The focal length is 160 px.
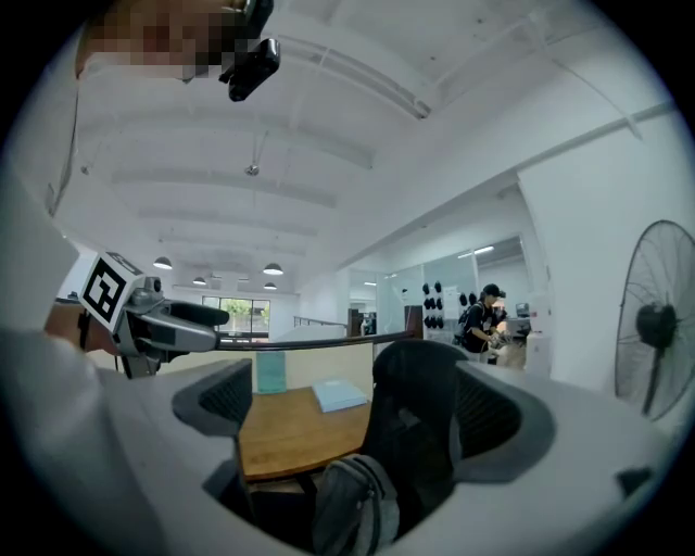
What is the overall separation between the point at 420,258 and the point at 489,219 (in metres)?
1.737

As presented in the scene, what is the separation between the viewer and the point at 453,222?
3008 millimetres

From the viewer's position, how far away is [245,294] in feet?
19.030

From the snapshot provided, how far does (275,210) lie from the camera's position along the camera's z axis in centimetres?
367.3

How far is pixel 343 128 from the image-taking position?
1837mm

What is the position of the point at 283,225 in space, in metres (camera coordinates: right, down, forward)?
(-1.800, -1.514, 4.270)

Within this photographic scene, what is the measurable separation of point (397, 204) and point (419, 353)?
190.2 centimetres

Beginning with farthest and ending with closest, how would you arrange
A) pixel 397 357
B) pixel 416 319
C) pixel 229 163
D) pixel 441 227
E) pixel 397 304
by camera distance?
pixel 397 304 → pixel 441 227 → pixel 229 163 → pixel 416 319 → pixel 397 357

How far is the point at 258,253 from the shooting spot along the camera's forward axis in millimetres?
5510

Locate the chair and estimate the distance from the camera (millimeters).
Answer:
(418, 403), 299 millimeters

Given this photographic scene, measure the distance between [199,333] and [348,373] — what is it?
1.163 m

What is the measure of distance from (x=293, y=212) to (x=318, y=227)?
924 mm

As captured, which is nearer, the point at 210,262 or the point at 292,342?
the point at 292,342

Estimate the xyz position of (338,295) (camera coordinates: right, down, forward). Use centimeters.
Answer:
(-25.5, 40.1, 399.3)

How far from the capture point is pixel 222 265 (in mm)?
5630

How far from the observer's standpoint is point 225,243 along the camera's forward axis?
4658mm

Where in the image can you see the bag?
(353, 505)

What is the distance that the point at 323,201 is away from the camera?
3395 millimetres

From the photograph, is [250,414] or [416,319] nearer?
[250,414]
